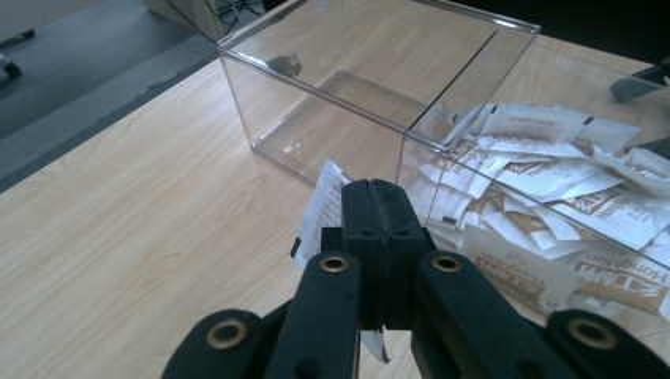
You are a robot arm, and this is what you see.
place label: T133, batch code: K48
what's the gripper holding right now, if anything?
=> It's holding a white paper sachet between its fingers.
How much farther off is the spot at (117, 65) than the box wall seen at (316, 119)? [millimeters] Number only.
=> 1214
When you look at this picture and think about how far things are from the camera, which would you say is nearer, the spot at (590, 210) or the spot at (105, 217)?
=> spot at (590, 210)
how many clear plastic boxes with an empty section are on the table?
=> There is one clear plastic box with an empty section.
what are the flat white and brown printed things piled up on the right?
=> They are small paper sachets.
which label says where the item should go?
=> T133
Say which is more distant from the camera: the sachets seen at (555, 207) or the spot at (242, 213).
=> spot at (242, 213)
